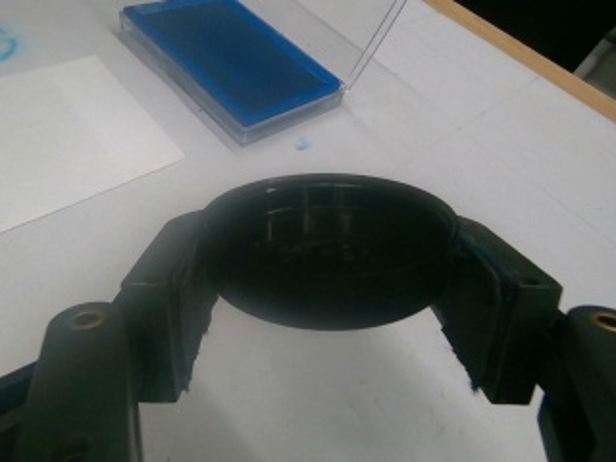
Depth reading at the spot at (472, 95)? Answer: Maybe 13.4 inches.
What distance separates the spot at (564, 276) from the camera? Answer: Roughly 9.5 inches.
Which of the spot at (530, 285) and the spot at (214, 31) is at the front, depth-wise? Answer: It's the spot at (530, 285).
